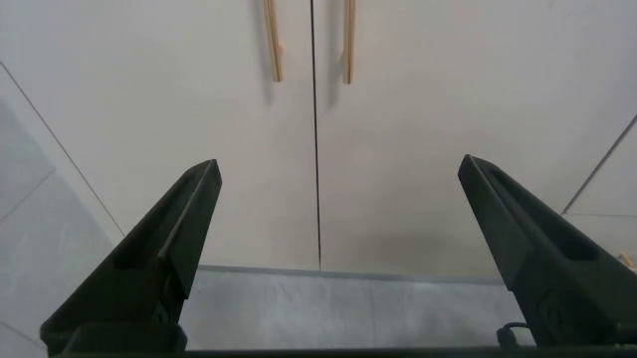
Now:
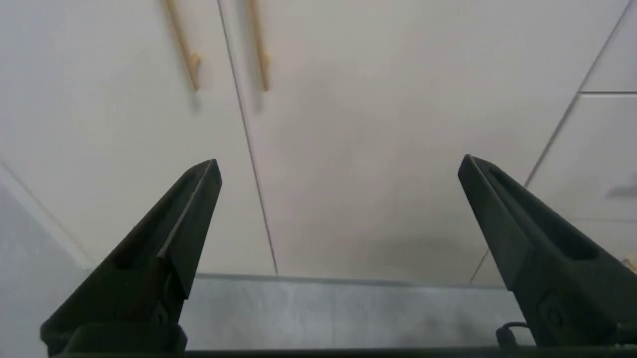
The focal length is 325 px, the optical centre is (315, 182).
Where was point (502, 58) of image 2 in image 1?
[574, 55]
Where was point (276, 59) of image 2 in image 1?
[354, 56]
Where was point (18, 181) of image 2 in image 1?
[77, 178]
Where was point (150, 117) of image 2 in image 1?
[220, 114]
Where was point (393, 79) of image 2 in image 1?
[466, 76]
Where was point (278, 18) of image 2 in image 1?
[363, 17]
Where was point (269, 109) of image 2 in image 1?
[339, 106]
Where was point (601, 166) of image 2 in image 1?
out of view
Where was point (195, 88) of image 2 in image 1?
[271, 85]
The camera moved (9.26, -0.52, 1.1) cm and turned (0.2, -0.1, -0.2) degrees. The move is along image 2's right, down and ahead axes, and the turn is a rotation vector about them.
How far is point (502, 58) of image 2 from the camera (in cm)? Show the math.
Same point in image 1: (574, 55)
Lens distortion: too large to triangulate
Depth by eye ≈ 35.1 cm
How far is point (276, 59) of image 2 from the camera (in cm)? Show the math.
Same point in image 1: (354, 56)
Lens distortion: small
With the camera's turn undone = (354, 56) rotated by (-0.2, 0.1, 0.2) degrees = (355, 57)
Disparity in x = 355 - 276 = 79 px
Pixels from centre = 355 - 315 = 40 px
Depth = (focal length * move right - pixels from centre * move ahead) / disparity = (325 * 9.26 - 40 * 1.1) / 79 = (3009.5 - 44) / 79 = 2965.5 / 79 = 37.5 cm
